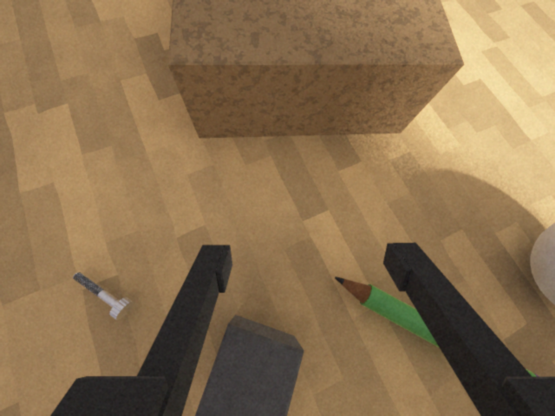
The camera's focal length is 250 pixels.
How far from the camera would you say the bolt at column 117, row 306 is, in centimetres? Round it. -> Around 11 cm.
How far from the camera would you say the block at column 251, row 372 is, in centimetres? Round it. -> Around 9 cm.
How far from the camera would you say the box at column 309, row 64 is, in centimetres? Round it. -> Around 11 cm.
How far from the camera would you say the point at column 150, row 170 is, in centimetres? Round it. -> Around 14 cm.
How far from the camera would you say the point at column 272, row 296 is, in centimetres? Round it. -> Around 13 cm.
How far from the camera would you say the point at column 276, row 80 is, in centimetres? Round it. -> Around 11 cm.
